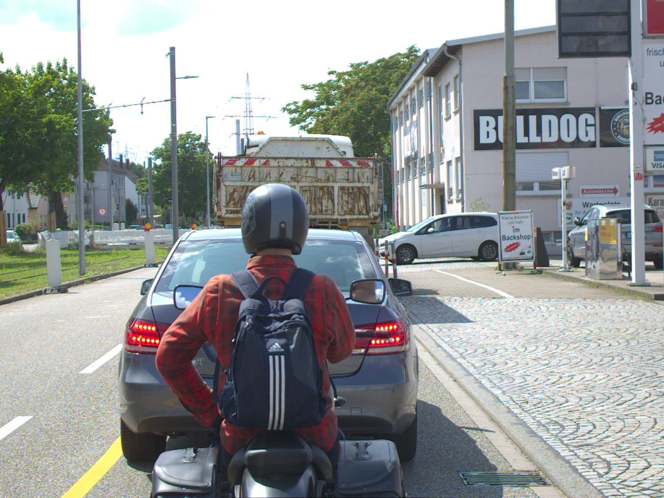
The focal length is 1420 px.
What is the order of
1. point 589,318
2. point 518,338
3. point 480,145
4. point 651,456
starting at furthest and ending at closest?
point 480,145 > point 589,318 > point 518,338 > point 651,456

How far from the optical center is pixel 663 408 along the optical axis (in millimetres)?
10871

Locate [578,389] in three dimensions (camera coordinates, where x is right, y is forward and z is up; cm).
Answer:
(214, 1237, -121)

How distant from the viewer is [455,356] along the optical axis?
15.7m

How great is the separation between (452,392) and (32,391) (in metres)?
3.76

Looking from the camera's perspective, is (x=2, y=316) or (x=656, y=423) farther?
(x=2, y=316)

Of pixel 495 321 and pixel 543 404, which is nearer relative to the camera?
pixel 543 404

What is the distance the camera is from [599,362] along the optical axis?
1447 cm

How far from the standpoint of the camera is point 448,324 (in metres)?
19.9

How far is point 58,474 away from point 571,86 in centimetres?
4320

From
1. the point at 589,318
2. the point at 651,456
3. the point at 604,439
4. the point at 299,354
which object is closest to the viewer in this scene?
the point at 299,354

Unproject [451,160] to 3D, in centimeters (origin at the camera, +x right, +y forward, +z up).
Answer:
(500, 5938, 366)

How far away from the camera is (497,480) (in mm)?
8620

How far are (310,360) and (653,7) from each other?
874 inches

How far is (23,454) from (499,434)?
338 centimetres

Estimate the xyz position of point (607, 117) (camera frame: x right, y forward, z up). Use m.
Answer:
(9.62, 49.62, 4.55)

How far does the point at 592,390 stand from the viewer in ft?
40.1

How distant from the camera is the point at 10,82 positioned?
58847 mm

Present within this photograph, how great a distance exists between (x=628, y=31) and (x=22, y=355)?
13.8 meters

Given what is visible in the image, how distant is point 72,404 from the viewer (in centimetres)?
1175

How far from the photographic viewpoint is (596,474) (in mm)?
8417

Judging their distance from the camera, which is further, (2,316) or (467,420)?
(2,316)

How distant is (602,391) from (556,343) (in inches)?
171
